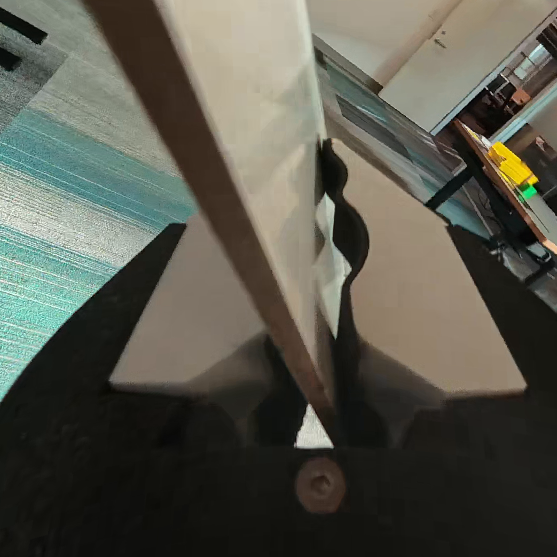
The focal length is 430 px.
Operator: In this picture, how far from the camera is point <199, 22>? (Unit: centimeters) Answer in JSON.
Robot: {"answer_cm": 4.2}
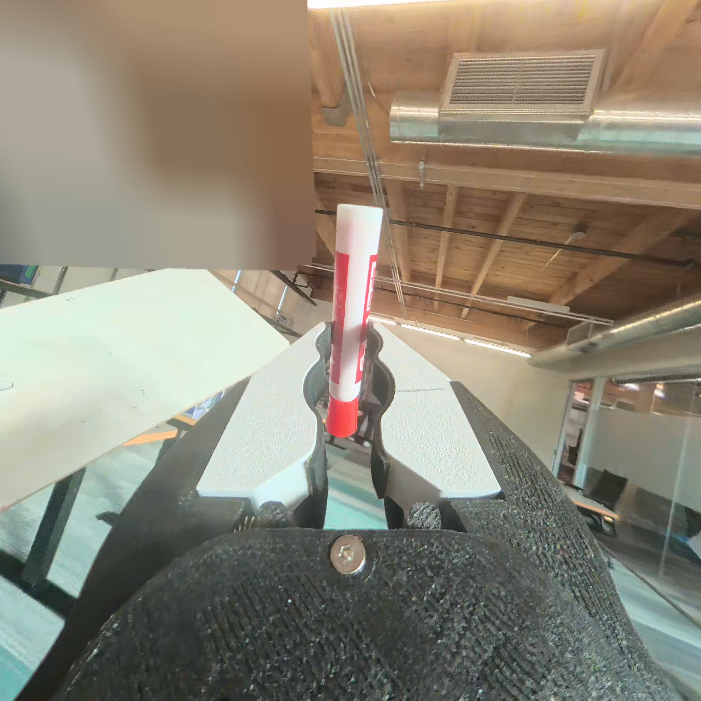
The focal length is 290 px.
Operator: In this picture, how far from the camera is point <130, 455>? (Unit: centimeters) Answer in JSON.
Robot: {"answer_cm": 265.0}
